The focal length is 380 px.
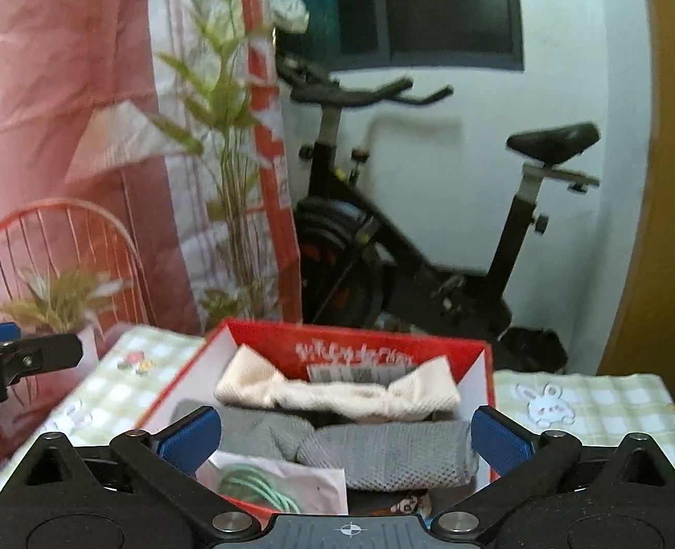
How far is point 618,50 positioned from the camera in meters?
0.701

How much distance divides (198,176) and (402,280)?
2.233ft

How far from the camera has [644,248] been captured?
0.507m

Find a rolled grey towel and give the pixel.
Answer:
(389, 456)

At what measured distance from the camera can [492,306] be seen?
1043 mm

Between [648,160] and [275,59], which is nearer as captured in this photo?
[648,160]

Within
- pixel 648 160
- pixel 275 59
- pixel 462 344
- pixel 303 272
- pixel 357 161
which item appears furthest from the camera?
pixel 303 272

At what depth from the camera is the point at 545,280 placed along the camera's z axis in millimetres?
1208

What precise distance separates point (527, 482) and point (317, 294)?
1.249 meters

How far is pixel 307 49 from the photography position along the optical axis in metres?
1.423

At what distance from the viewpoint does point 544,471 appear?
0.205 feet

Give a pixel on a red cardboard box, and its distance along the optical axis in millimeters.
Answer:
[485,370], 347 millimeters

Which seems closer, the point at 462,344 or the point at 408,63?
the point at 462,344

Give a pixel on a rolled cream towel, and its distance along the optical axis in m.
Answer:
[333, 393], 0.381 m

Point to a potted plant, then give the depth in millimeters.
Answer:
(61, 297), 552 millimeters

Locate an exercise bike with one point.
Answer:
(415, 278)

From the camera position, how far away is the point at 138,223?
0.689m

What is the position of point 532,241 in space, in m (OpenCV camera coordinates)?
(0.652, -0.126, 1.180)

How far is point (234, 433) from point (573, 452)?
309 mm

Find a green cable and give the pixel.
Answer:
[267, 485]

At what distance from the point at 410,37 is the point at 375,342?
1.274 metres

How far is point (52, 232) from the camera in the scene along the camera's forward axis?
52.3 cm

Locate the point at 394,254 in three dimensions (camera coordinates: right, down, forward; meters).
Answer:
(0.169, -0.062, 1.142)
